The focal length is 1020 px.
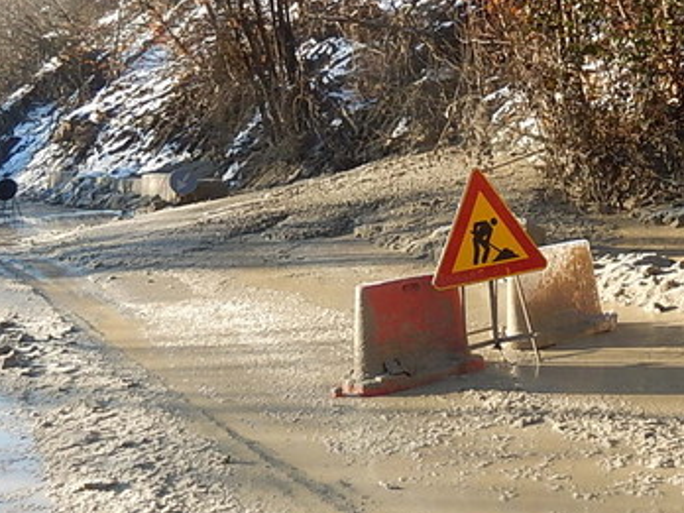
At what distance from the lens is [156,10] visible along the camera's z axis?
24.7m

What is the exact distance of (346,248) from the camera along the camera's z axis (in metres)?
11.9

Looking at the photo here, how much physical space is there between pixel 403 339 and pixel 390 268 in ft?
13.4

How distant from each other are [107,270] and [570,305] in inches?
291

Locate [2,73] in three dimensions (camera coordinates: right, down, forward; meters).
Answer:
(-15.61, -8.48, 47.91)

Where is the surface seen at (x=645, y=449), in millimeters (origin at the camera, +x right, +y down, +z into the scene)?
(1447, 915, 4883)

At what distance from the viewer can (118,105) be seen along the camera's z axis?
32.2 meters

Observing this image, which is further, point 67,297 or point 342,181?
point 342,181

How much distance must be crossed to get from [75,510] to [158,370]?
2.56 metres

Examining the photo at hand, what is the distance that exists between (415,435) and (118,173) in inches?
892

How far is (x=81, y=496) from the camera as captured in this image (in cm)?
516

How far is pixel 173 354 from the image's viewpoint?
798cm

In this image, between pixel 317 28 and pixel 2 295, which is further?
pixel 317 28

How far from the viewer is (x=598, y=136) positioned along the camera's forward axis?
1129 cm

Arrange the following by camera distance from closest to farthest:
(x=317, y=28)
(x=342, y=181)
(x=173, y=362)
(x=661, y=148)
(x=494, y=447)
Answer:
(x=494, y=447)
(x=173, y=362)
(x=661, y=148)
(x=342, y=181)
(x=317, y=28)

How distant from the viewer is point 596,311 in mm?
7119

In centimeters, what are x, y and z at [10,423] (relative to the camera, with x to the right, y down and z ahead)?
(-200, 100, 651)

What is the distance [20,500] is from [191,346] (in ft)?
10.0

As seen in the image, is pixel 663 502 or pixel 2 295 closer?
pixel 663 502

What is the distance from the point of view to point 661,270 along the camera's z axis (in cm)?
800

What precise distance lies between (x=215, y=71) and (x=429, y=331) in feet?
64.3

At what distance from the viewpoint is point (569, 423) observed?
5.36 m

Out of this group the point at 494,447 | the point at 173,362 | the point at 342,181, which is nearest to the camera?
the point at 494,447
